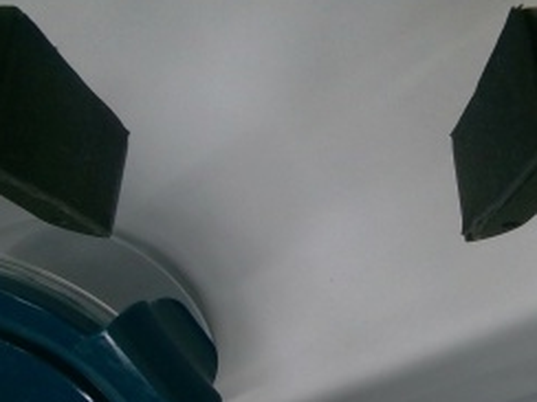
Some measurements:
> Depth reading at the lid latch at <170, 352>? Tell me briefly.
About 15.3 cm from the camera.
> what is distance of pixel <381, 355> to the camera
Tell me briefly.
Close to 21.0 cm.
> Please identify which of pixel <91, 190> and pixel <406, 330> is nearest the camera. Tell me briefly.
Closer: pixel <91, 190>
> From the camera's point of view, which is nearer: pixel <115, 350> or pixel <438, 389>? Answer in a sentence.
Pixel <115, 350> sits closer.
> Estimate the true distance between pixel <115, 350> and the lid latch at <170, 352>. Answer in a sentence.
It comes to 1.7 cm.
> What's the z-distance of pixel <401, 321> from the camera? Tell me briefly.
Close to 20.0 cm.
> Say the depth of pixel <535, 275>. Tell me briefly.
17.5 cm or so.
